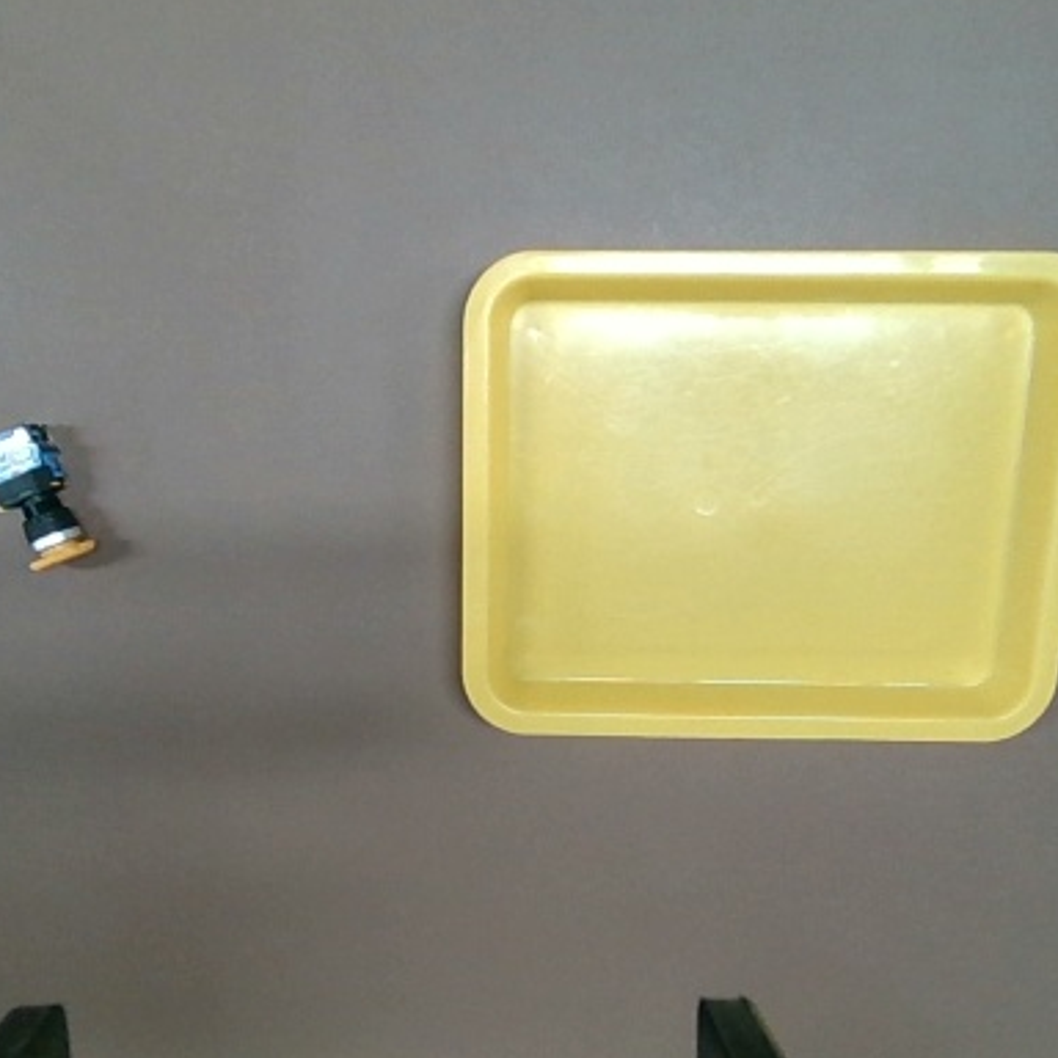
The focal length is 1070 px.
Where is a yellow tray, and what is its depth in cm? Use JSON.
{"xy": [775, 483], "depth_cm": 59.8}
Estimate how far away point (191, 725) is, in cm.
65.1
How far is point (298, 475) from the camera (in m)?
0.611
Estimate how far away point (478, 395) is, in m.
0.571
